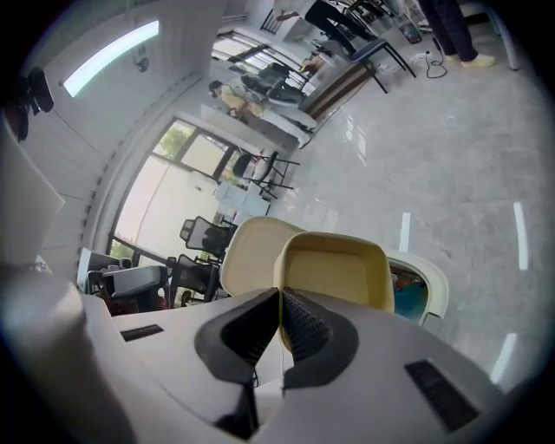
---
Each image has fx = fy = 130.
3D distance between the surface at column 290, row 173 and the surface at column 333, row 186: 1.00 metres
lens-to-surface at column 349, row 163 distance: 0.87 metres
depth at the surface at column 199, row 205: 2.07 metres
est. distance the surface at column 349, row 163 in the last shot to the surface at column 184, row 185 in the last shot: 2.44 metres
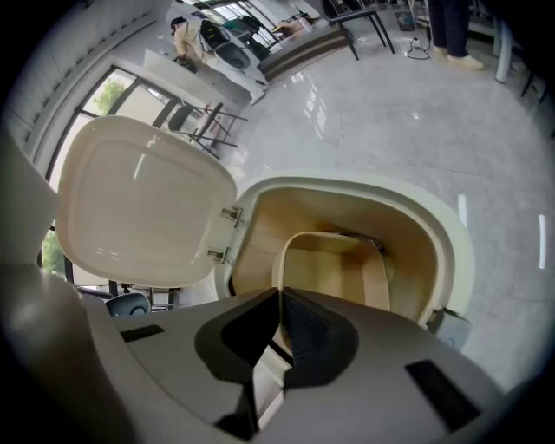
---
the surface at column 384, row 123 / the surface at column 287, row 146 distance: 0.52 metres
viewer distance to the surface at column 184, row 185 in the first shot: 1.92 metres
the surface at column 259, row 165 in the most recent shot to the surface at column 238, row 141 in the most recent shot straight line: 0.66 metres
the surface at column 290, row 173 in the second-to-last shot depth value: 1.80 metres
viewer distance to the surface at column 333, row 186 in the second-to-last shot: 0.94 metres
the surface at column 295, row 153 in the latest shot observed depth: 0.67 metres
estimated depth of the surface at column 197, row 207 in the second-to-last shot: 2.05 metres
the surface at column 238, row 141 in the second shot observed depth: 1.22 metres
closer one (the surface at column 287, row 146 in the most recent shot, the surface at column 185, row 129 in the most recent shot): the surface at column 287, row 146 in the most recent shot
